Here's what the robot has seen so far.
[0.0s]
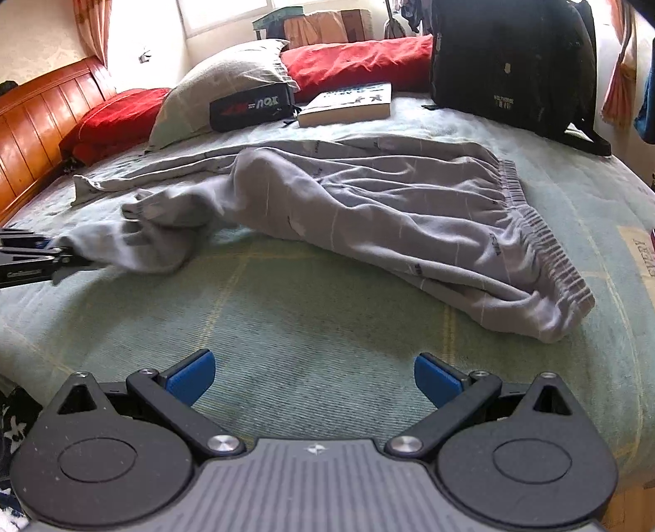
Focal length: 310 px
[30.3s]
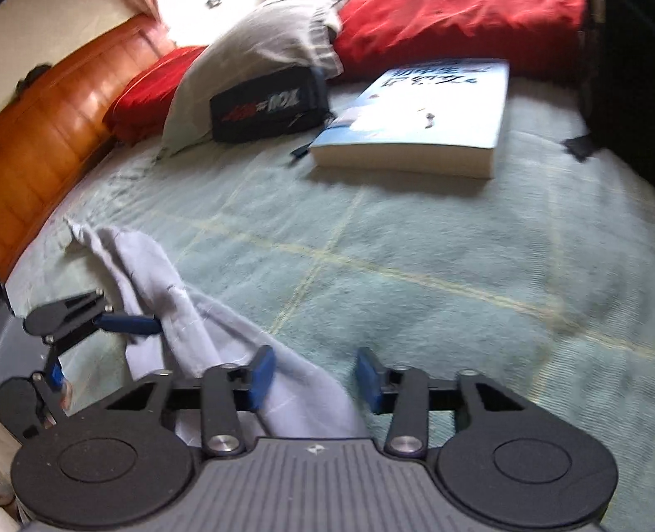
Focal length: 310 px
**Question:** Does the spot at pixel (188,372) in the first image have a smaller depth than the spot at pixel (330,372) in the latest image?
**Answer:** yes

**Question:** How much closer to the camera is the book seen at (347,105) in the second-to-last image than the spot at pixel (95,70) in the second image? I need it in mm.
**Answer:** 341

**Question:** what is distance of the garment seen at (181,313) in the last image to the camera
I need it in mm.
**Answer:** 201

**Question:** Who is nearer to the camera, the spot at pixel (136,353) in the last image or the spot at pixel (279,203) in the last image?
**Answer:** spot at pixel (136,353) in the last image

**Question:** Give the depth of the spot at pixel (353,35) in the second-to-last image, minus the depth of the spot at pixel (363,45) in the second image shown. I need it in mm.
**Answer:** 1057

